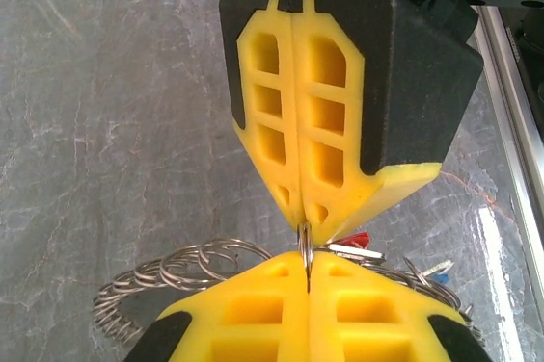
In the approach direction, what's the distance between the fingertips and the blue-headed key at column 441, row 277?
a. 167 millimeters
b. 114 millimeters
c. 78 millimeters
b
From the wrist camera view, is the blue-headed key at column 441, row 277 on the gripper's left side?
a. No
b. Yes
a
